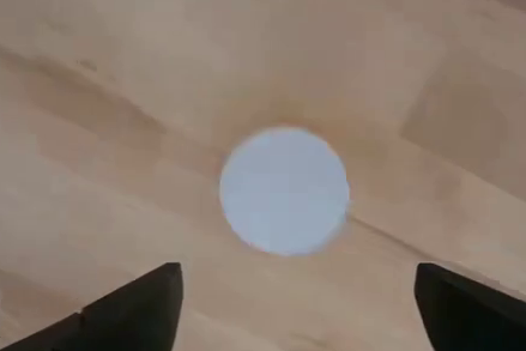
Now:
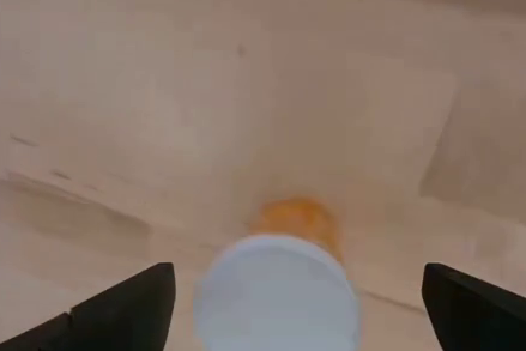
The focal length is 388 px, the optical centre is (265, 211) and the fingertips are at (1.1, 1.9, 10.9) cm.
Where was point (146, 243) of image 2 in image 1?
[160, 142]
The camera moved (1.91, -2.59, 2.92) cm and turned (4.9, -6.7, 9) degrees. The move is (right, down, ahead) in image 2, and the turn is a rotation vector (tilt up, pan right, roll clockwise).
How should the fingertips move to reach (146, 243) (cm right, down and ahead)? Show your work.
Same point in image 1: (160, 142)
Lens distortion: small
Without the rotation = (160, 142) rotated by (-4.9, 6.7, -9) degrees = (201, 190)
Shift in x = 201 − 146 = 55 px
Pixels from centre = 201 − 265 = -64 px
Depth = (focal length × move right − pixels from centre × move ahead) / shift = (388 × 1.91 − (-64) × 2.92) / 55 = (741.08 − (-186.88)) / 55 = 927.96 / 55 = 16.9 cm
Right of the camera = (x − centre x) × depth / focal length = (146 − 265) × 16.9 / 388 = -5.2 cm
Down from the camera = (y − centre y) × depth / focal length = (243 − 211) × 16.9 / 388 = 1.4 cm
From the fingertips = (right, down, depth) − fingertips = (-5.2, 1.4, 16.9) − (1.1, 1.9, 10.9) = (-6.3, -0.5, 6.0) cm
Between the fingers? no
